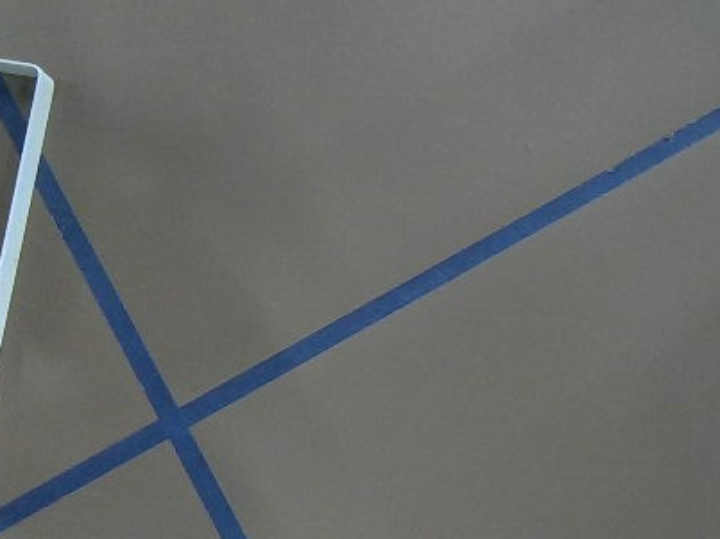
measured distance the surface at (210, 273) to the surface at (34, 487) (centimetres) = 12.4
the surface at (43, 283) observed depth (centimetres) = 40.0
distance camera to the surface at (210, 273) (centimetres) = 39.5
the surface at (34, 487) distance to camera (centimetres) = 38.4
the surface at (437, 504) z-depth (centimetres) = 36.8
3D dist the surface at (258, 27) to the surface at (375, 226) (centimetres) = 11.3
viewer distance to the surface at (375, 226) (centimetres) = 39.3
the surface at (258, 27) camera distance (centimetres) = 41.5
